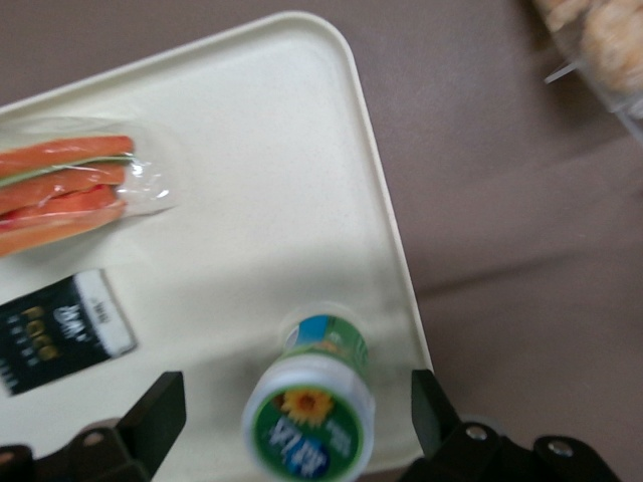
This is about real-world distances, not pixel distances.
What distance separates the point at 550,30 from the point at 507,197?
0.294ft

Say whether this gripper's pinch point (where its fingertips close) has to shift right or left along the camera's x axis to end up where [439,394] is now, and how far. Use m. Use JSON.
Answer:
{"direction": "right", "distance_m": 0.045}

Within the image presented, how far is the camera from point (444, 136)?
21.7cm

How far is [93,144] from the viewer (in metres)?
0.207

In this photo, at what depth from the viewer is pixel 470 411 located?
0.234 meters

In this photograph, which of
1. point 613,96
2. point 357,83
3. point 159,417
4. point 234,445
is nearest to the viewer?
point 159,417

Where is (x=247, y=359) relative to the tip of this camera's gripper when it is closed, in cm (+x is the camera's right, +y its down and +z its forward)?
(-3.9, 2.1, 8.6)

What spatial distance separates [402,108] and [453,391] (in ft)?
0.557

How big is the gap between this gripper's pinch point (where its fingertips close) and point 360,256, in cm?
9.0

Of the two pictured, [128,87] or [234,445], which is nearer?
[128,87]

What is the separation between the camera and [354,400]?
0.150m

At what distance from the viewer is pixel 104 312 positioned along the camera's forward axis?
0.230 meters

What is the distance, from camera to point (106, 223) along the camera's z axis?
237 millimetres

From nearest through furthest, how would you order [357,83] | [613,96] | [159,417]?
[159,417] < [613,96] < [357,83]

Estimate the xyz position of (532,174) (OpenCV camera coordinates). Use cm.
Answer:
(11.5, -3.8, 21.4)

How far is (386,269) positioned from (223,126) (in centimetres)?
12.7

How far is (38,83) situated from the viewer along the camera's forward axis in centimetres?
23.3

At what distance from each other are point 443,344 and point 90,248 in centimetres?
22.5

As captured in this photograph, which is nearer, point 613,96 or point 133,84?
point 613,96

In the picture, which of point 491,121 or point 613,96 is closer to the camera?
point 613,96

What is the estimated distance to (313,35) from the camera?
0.214 m

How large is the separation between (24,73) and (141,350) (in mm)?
185

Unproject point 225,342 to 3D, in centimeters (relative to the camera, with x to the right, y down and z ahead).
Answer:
(-6.3, 6.3, 24.1)

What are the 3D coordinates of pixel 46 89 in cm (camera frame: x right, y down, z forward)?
(-17.0, -9.3, 23.3)

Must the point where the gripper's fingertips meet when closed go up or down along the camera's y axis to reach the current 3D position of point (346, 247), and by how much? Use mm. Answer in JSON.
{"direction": "up", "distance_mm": 50}

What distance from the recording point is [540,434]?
0.232 m

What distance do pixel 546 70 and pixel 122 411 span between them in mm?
328
